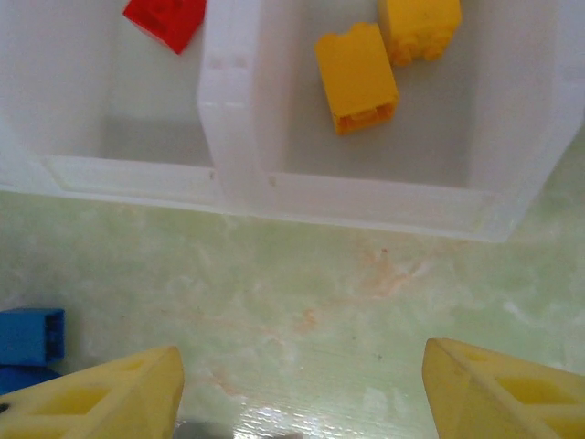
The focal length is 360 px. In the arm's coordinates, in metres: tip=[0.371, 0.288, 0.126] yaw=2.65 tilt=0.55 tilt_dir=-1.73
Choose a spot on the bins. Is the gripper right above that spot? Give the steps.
Bins: pixel (233, 137)
Spot straight below the gripper: (339, 300)
Gap right in the image ≈ -0.033 m
Gap up in the image ≈ 0.074 m
Image right, in the arm's axes = (cos(yaw), sin(yaw)) = (cos(2.65), sin(2.65)) = (-0.882, 0.472)
Image up, in the arm's axes = (-sin(yaw), cos(yaw)) = (-0.472, -0.882)
Move = gap right × image right + gap up × image up = -0.033 × (-0.882, 0.472) + 0.074 × (-0.472, -0.882) = (-0.006, -0.081) m
Target = tip + move = (0.371, 0.288) + (-0.006, -0.081) = (0.365, 0.207) m
Length of the move = √((-0.006)² + (-0.081)²) = 0.081 m
Lined up (within 0.02 m)? 0.081 ≥ 0.02, so no
